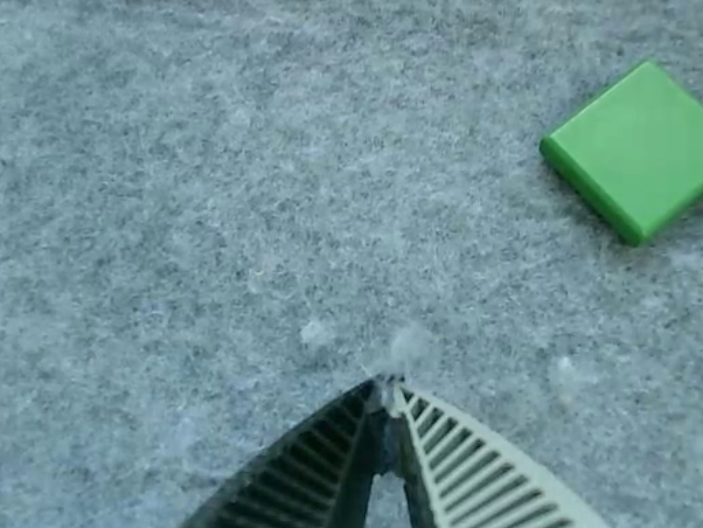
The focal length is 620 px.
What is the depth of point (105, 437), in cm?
15.3
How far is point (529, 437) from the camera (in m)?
0.14
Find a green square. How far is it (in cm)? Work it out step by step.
Pixel: (642, 152)
Edges: (587, 200), (695, 101)
Size in pixels = √((695 - 587)² + (200 - 101)²) = 147 px
Actual size ≈ 3.5 cm
Distance = focal length · actual size / size in pixels = 620 · 3.5 / 147 = 14.8 cm
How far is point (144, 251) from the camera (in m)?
0.16
